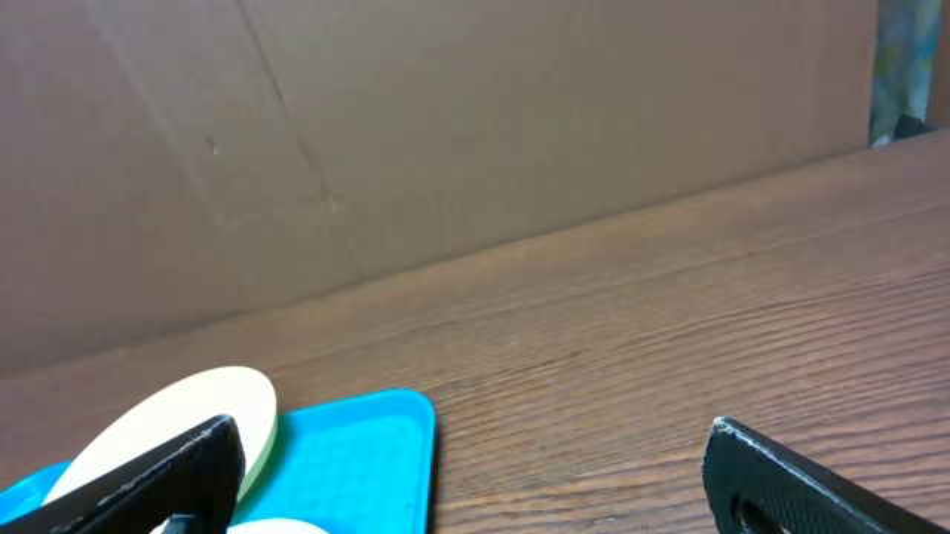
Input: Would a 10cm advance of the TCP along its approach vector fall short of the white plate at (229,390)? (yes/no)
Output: yes
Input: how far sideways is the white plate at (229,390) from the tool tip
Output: 21.9cm to the left
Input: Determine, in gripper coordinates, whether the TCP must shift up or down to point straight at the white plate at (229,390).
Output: down
